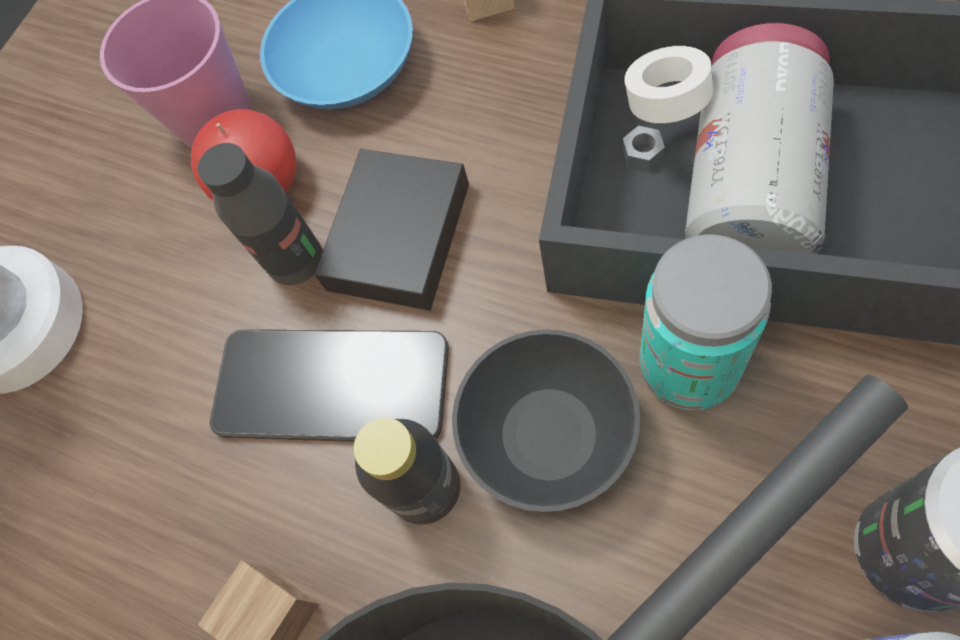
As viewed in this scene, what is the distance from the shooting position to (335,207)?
60.5 cm

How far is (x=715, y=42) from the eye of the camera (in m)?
0.567

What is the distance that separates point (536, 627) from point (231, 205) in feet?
1.013

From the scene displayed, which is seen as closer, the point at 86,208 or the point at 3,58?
the point at 86,208

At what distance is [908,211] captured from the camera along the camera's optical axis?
535mm

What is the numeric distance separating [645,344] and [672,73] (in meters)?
0.192

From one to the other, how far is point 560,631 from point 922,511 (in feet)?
0.674

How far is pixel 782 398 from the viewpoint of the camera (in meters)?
0.503

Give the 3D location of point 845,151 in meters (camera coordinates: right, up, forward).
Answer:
(0.252, 0.116, 0.559)

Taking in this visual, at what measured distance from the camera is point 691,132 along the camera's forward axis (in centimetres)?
58.3

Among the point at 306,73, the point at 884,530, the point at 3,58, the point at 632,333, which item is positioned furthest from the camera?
the point at 3,58

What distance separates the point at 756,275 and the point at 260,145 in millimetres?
343

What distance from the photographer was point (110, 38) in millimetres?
582

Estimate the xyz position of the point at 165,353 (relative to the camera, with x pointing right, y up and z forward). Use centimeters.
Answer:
(-22.4, -2.4, 57.7)

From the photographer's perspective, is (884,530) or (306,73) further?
(306,73)

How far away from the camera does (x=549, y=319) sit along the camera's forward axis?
0.545m

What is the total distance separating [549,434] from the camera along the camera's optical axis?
20.10 inches
